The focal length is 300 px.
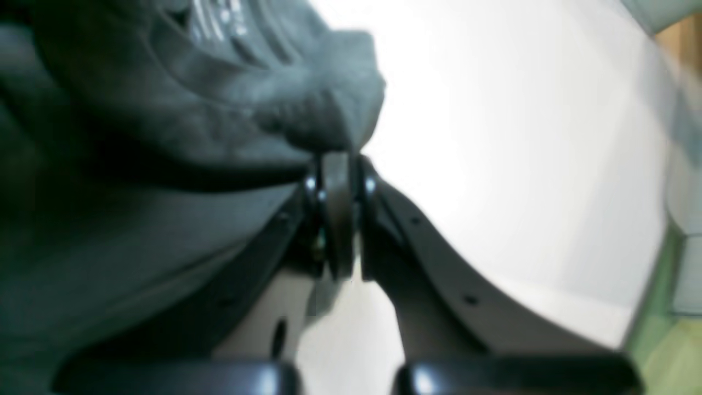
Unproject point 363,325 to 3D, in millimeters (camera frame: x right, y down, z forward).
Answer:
(9, 101, 239)

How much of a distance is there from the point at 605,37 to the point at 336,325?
19.11 inches

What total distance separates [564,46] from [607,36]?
0.092m

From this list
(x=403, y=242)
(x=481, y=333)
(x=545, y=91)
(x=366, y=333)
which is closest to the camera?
(x=481, y=333)

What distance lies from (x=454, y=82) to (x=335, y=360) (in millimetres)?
273

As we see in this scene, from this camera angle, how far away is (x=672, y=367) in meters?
0.327

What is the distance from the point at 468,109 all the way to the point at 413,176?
3.79 inches

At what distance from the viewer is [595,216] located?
1.100ft

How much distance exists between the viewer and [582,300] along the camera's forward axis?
0.311m

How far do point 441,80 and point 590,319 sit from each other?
0.956 feet

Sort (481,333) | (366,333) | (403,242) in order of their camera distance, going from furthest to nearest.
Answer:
(366,333) > (403,242) > (481,333)

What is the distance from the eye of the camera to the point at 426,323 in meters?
0.068

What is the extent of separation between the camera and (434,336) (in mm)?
65

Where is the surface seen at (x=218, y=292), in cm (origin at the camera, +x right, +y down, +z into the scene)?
(-2.7, 1.9, 6.0)

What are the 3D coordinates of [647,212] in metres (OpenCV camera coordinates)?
(0.362, 0.017, 0.363)

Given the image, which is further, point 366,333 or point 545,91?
point 545,91

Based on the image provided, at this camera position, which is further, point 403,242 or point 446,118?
point 446,118

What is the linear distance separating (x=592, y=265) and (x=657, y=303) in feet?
0.329

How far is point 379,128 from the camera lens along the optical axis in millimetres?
265

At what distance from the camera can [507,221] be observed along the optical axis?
0.296m

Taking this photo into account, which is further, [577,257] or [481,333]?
[577,257]

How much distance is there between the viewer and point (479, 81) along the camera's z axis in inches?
12.14

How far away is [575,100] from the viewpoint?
1.154ft
